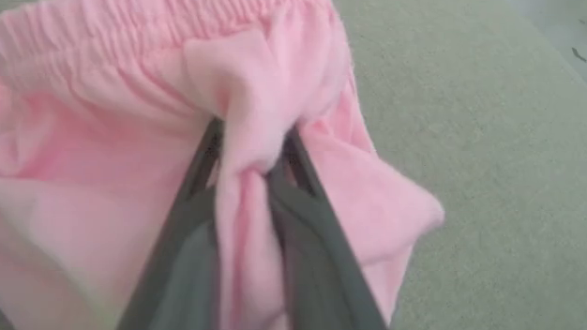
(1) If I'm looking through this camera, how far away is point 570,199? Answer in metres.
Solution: I'd say 0.396 metres.
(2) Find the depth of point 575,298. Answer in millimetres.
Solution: Looks like 344 millimetres.
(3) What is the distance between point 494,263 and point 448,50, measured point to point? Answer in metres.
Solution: Straight line: 0.201 metres.
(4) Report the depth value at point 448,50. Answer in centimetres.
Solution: 43.0 centimetres from the camera.
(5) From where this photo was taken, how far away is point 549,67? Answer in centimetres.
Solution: Point 549,67 sits about 50.8 centimetres away.
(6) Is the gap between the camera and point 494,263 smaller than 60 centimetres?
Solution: yep
